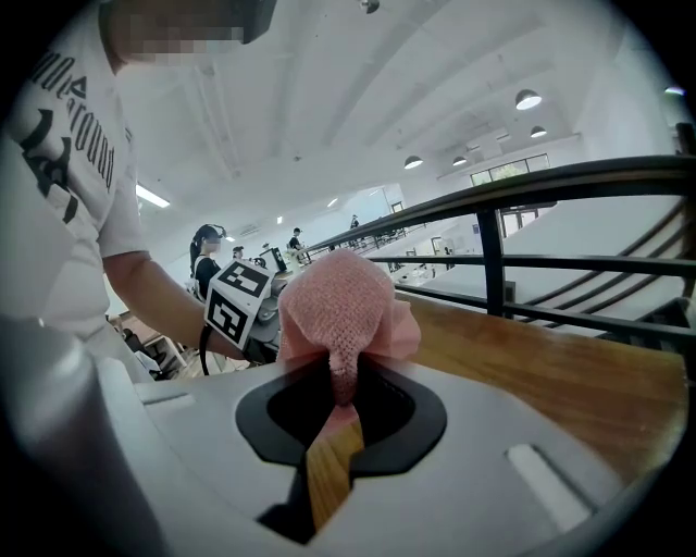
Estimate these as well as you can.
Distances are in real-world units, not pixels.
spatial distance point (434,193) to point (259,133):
6.04 m
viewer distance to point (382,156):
4.59 m
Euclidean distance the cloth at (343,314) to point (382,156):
5.94 m
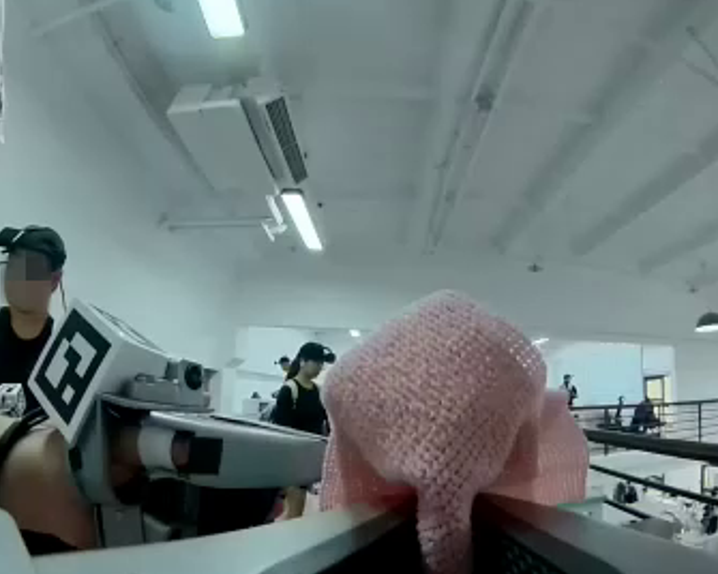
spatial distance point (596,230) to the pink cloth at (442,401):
5.09 m
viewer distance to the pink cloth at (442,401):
0.09 m
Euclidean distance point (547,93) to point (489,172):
1.13 m
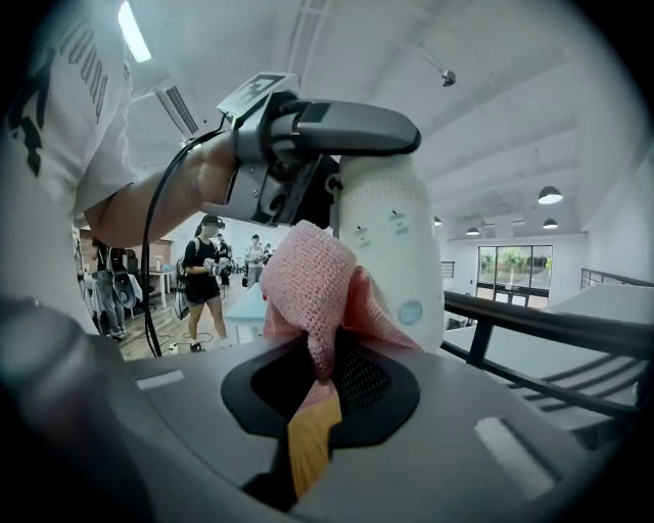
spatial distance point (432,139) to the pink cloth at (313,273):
4.02 m
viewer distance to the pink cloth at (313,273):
0.09 m
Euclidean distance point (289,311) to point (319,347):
0.03 m
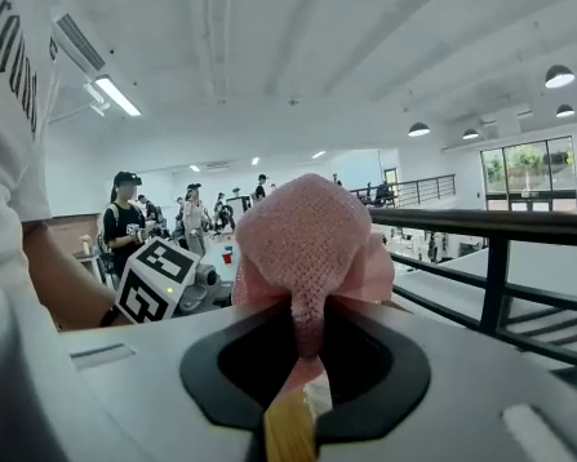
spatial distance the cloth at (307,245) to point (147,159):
4.95 m
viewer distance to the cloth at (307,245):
0.10 m
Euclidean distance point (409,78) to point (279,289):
5.15 m
